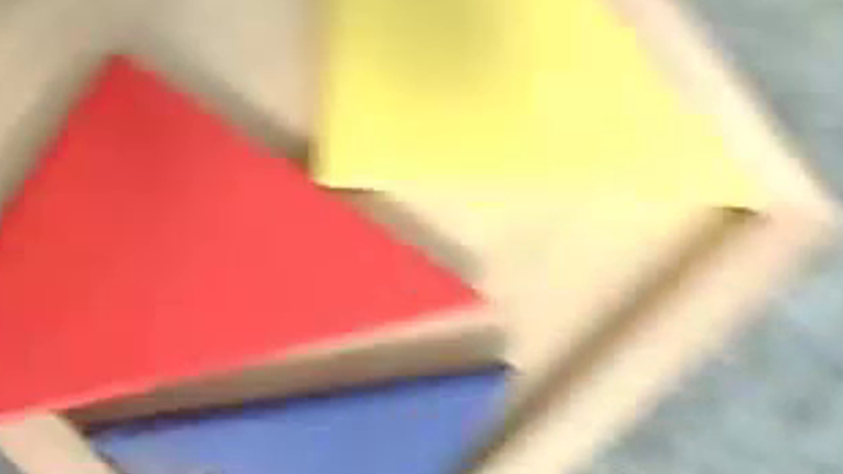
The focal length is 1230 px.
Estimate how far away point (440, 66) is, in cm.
18.3
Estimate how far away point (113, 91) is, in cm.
17.4
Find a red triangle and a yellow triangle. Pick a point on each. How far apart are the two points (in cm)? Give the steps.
Red triangle: pixel (162, 254), depth ≈ 17.5 cm
Yellow triangle: pixel (484, 72), depth ≈ 18.4 cm
Offset in the image plane ≈ 5.5 cm
Depth offset = 18.4 - 17.5 = 0.9 cm
Distance = sqrt(offset in the image plane^2 + depth offset^2) = sqrt(5.5^2 + 0.9^2) = 5.6 cm
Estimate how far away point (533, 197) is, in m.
0.196
